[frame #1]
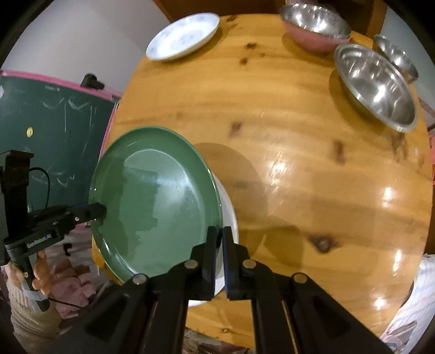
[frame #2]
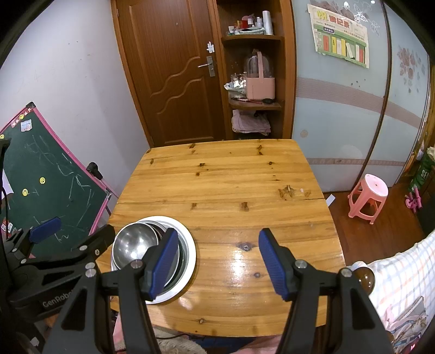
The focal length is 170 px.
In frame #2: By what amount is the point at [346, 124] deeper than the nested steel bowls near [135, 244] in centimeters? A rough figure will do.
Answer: 47 cm
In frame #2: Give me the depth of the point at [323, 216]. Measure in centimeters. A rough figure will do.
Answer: 37 cm
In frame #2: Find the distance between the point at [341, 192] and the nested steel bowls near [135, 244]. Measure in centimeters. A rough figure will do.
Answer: 158 cm
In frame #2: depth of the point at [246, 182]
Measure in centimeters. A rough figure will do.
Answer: 49 cm
